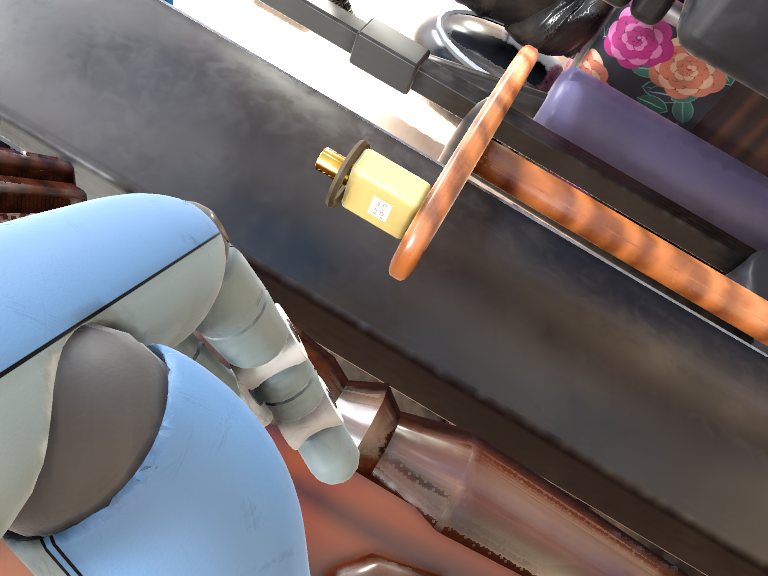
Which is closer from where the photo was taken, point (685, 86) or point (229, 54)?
point (229, 54)

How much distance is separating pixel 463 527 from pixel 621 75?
95.7cm

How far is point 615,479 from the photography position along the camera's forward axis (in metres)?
0.668

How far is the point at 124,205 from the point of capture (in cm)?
15.3

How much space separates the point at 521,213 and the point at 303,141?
281 millimetres

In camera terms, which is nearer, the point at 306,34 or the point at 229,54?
the point at 229,54

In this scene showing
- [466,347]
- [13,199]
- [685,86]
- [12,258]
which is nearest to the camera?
[12,258]

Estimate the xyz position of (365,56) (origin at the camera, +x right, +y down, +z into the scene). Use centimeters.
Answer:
(-2.9, -36.5, 98.3)

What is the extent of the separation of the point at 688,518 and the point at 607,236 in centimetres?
31.7

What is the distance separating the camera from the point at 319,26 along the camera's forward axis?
0.992 metres

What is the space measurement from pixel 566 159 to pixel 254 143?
1.643 feet

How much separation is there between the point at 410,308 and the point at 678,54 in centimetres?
74.0

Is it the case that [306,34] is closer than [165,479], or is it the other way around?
[165,479]

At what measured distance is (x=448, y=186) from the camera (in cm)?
51.7

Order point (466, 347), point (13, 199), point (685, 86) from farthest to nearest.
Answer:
point (685, 86)
point (466, 347)
point (13, 199)

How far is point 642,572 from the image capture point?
46.4 cm

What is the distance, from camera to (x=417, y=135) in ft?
4.244

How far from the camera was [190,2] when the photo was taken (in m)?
1.304

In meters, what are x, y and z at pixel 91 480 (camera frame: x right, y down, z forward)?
(-0.048, 0.032, 0.102)

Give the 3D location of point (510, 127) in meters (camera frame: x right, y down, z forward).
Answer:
(0.197, -0.250, 0.972)

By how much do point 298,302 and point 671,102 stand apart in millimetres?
833

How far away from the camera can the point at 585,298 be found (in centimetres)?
73.1

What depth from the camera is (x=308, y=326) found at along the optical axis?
2.336ft
